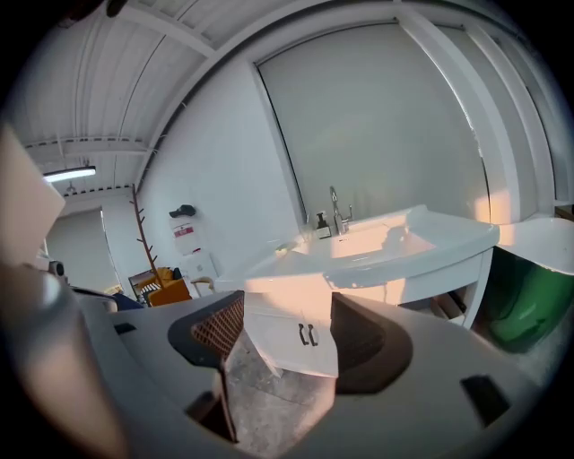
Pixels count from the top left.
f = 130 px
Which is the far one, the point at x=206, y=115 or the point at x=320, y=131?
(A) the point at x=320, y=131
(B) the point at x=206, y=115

(B)

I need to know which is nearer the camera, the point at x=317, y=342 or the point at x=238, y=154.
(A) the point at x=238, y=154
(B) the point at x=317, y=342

(B)

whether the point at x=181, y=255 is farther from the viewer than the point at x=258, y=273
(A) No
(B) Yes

(B)

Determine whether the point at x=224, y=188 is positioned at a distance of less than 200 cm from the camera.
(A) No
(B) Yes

(B)

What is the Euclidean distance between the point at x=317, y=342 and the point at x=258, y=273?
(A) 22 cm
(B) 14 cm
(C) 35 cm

(C)

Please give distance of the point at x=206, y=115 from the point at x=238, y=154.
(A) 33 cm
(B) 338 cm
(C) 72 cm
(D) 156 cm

(C)

